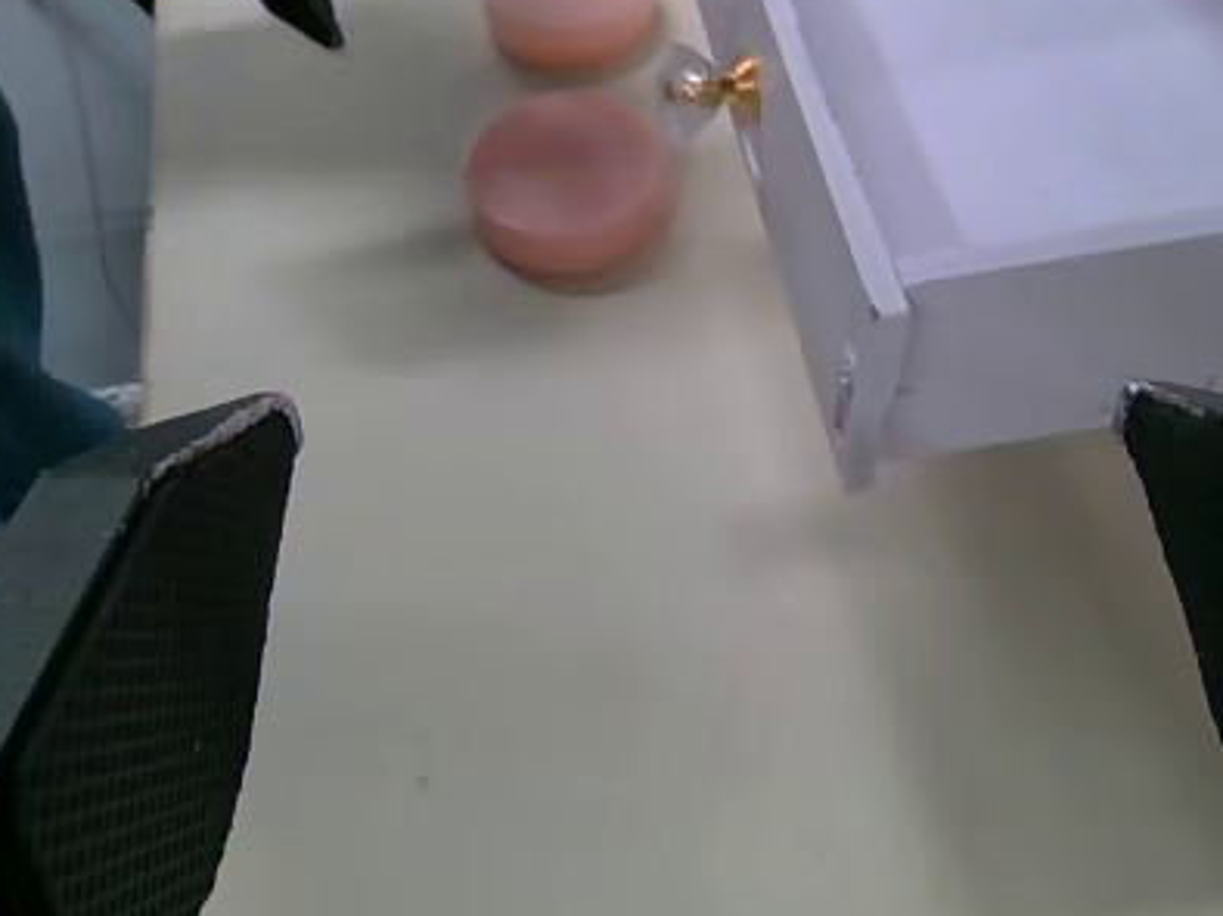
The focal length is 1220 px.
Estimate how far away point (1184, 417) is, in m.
0.093
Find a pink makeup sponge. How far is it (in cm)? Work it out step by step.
Position in the image: (557, 20)
Edges: (485, 0), (656, 0)
Apparent size = 656 - 485 = 171 px
Real size ≈ 5.1 cm
Distance = focal length × real size / apparent size = 1220 × 5.1 / 171 = 36.4 cm
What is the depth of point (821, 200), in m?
0.178
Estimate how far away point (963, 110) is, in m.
0.235
